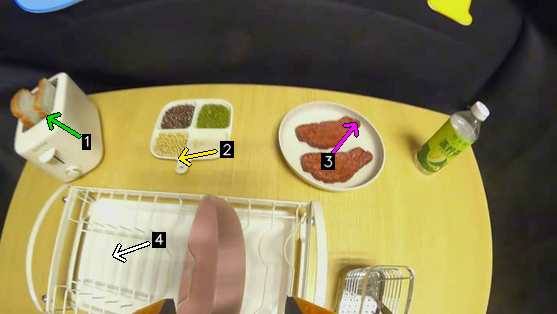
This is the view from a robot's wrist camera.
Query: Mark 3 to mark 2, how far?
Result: Around 362 mm
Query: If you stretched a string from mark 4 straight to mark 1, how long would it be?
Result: Around 302 mm
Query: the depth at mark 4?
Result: Around 332 mm
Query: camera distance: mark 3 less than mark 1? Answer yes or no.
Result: No
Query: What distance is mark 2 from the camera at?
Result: Around 458 mm
